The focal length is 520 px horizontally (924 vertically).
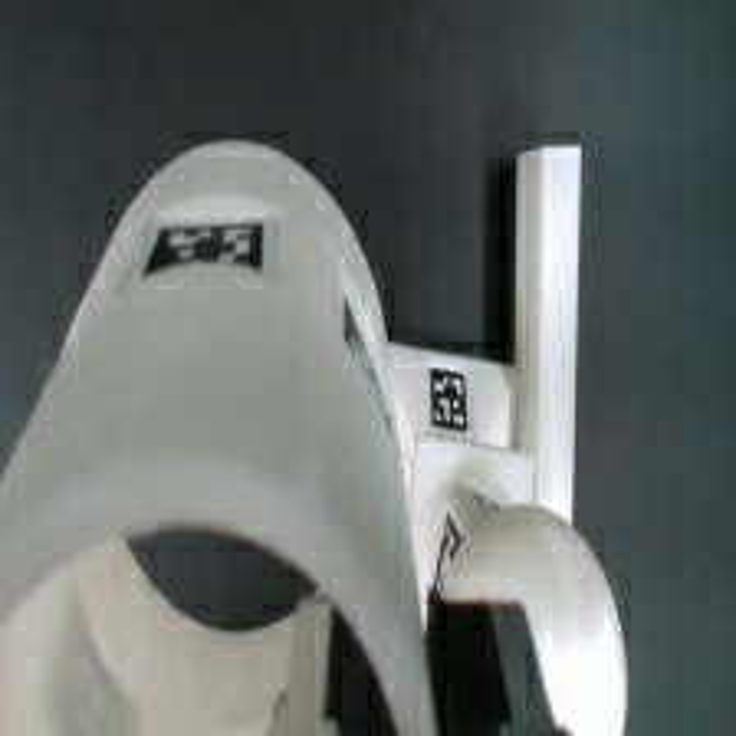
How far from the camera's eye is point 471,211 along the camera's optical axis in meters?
0.286

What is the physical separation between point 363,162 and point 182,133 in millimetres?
91

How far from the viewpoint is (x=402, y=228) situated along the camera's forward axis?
28.0 centimetres

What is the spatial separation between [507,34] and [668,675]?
24.5cm

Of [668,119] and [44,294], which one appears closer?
[44,294]

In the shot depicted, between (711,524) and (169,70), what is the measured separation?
34.8 cm

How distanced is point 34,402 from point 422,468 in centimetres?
19.3

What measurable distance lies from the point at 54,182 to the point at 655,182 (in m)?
0.321

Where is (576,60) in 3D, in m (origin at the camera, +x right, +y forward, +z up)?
(0.112, 0.288, 0.094)

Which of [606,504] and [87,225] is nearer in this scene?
[87,225]

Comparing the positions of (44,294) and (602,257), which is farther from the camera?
(602,257)

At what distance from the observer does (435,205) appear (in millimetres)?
282

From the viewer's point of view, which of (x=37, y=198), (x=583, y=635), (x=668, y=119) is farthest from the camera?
(x=668, y=119)

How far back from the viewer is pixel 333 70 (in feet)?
0.879

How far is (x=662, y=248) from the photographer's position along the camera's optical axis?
0.305 meters

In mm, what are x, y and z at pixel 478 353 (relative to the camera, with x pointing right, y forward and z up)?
(59, 292, 3)

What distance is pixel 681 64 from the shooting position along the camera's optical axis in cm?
29.8

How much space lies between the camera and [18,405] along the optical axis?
0.257 m

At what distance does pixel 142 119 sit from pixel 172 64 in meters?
0.021

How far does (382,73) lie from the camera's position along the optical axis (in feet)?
0.892

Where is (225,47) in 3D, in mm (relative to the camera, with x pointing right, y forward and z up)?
(-74, 259, 88)

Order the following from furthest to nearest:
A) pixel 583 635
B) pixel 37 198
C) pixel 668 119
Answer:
pixel 668 119, pixel 37 198, pixel 583 635

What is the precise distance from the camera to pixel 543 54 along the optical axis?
11.21 inches
